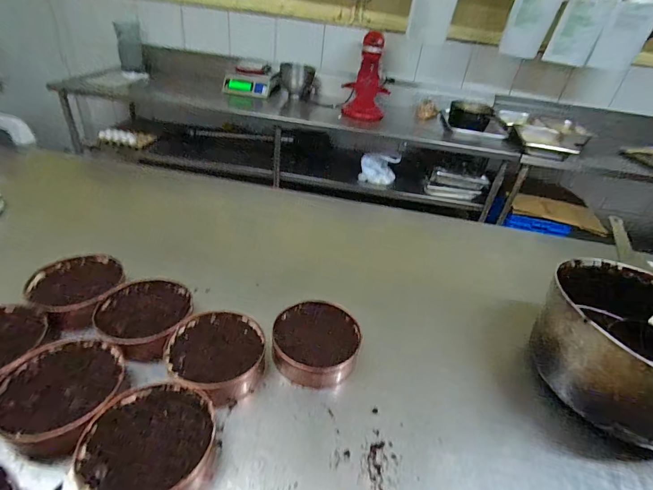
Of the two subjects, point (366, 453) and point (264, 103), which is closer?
point (366, 453)

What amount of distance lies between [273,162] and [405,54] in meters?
1.023

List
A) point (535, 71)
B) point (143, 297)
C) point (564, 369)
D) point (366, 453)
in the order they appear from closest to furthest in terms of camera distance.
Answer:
point (366, 453) → point (564, 369) → point (143, 297) → point (535, 71)

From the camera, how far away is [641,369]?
1.485 feet

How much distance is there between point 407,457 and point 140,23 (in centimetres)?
285.9

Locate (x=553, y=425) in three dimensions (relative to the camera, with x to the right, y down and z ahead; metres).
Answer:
(0.373, 0.296, 0.576)

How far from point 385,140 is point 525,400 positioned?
1669 mm

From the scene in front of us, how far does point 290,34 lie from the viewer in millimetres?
2314

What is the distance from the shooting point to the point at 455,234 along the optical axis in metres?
1.079

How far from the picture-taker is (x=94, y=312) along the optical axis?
58.8cm

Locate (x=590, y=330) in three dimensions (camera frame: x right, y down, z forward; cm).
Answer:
(38.0, 12.3, 50.6)

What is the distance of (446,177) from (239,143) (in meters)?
1.358

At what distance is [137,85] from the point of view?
245.1cm

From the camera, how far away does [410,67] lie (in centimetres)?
218.0

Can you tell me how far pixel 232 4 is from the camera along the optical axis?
226.7 cm

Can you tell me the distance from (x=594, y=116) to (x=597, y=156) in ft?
0.999

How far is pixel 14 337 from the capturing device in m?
0.576

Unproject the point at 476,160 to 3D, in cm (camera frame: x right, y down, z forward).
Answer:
(82.6, -46.5, 193.4)

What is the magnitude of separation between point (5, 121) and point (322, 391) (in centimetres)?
255.5

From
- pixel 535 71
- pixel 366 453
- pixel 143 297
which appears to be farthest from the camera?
pixel 535 71

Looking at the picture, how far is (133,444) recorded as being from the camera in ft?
1.409

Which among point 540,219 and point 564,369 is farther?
point 540,219

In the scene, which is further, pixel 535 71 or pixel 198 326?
pixel 535 71
